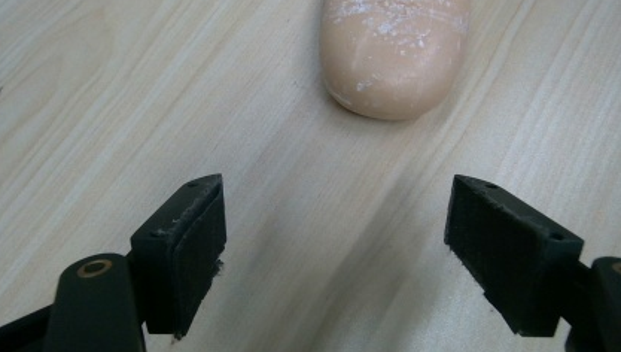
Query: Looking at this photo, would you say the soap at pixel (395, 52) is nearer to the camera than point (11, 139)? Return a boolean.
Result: true
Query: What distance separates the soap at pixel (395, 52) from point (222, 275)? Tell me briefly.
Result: The segment joining the soap at pixel (395, 52) and point (222, 275) has a length of 10.5 cm.
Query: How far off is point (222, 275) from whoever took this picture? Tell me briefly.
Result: Along the camera's viewing axis, point (222, 275) is 12.6 cm out.
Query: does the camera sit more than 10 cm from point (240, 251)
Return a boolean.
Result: true
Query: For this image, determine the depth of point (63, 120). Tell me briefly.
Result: From where the picture was taken, point (63, 120) is about 14.3 cm away.
